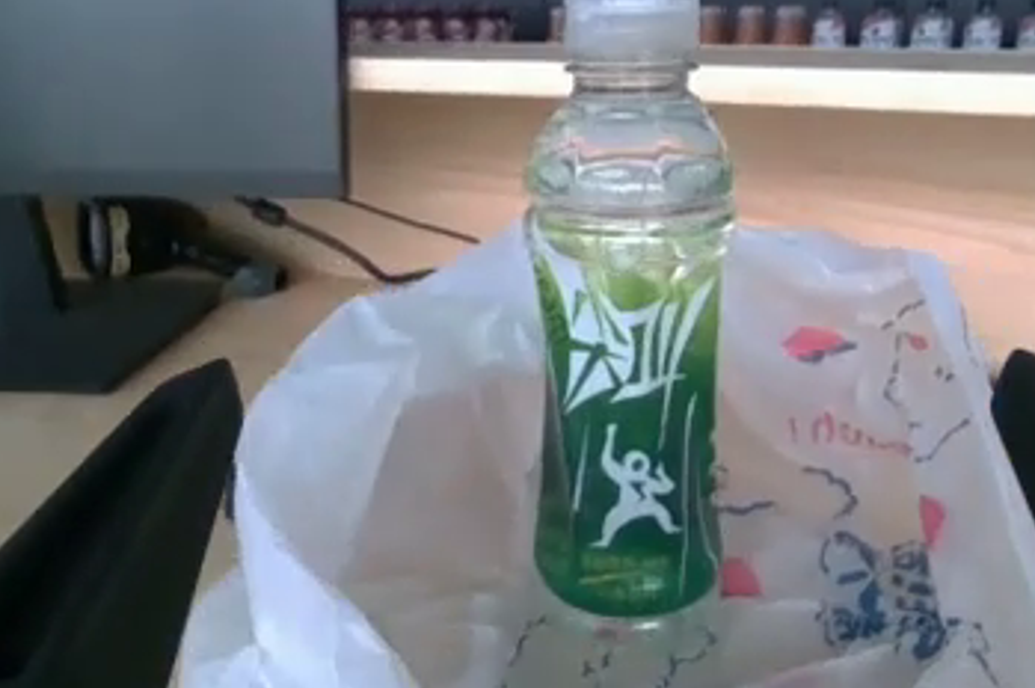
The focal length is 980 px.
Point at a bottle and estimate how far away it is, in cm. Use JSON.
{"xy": [612, 659], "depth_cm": 37.2}
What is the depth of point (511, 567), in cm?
40.7
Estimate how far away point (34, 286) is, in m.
0.734
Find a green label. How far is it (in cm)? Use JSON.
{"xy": [627, 547], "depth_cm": 36.7}
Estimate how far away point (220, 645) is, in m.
0.320
